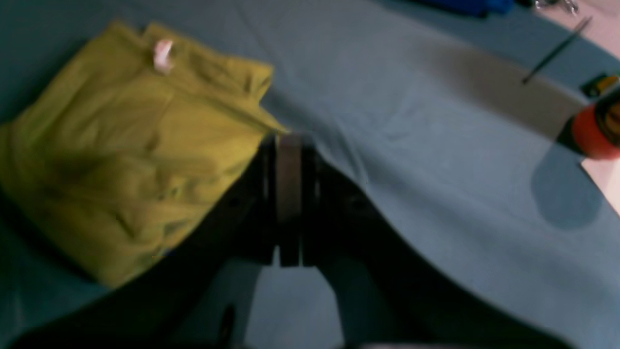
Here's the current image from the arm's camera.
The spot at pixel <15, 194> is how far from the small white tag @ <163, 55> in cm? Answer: 15.9 cm
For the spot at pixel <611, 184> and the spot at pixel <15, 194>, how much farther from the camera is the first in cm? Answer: 8.5 cm
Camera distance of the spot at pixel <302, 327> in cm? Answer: 23.3 cm
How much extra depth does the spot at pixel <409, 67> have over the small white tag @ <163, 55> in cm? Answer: 5.7 cm
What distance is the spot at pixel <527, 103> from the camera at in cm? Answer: 32.3 cm
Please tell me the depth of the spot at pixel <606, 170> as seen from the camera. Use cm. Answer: 30.9 cm
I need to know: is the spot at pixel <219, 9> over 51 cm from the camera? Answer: nope
